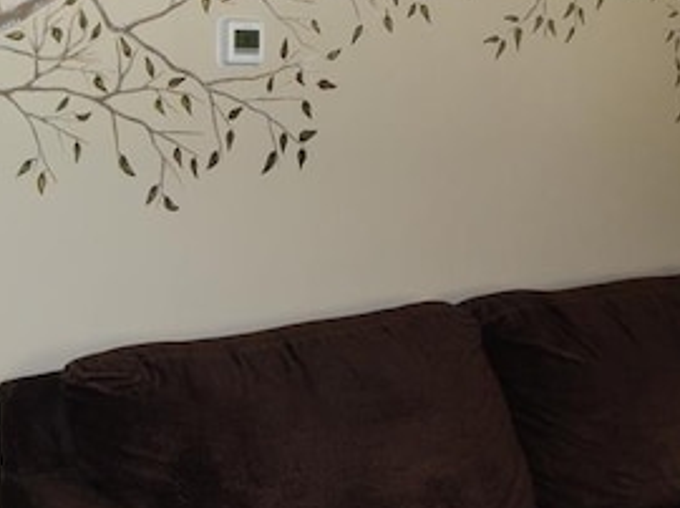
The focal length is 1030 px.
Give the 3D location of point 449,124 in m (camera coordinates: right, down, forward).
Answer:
(0.29, -0.34, 2.75)

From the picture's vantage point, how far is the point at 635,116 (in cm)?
312

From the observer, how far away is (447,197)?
278cm

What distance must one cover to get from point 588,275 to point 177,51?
1443 mm

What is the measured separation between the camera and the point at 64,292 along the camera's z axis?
2.23 meters

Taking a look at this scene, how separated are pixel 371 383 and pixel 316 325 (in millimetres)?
190

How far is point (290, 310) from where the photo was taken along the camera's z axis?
2562 millimetres

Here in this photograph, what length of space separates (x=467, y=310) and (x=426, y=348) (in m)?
0.29

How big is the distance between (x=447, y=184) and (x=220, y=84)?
0.73m

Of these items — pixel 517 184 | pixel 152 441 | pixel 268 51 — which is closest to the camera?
pixel 152 441

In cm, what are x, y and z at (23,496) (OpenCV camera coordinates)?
(-61, 46, 200)

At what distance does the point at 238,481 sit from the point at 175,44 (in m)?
0.94

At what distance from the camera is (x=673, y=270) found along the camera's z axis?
10.7 feet

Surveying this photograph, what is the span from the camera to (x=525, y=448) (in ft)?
8.29

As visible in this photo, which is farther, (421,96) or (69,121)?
(421,96)

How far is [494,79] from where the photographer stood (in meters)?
2.81

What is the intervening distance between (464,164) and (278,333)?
2.66 feet

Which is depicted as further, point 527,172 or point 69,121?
point 527,172

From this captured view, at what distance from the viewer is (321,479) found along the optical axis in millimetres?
2098

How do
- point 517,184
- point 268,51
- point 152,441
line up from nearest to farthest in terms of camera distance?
1. point 152,441
2. point 268,51
3. point 517,184

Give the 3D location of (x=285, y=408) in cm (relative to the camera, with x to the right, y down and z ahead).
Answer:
(-11, 30, 211)

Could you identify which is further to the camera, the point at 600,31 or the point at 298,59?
the point at 600,31

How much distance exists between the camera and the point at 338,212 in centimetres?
259
